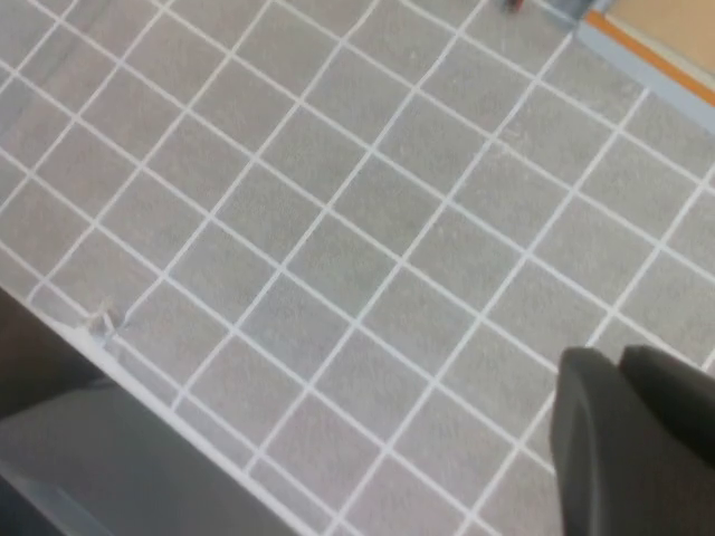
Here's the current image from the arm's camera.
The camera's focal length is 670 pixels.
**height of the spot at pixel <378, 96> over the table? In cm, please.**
0.0

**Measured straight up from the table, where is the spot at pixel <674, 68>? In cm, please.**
1.9

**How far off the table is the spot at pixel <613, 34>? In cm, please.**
1.7

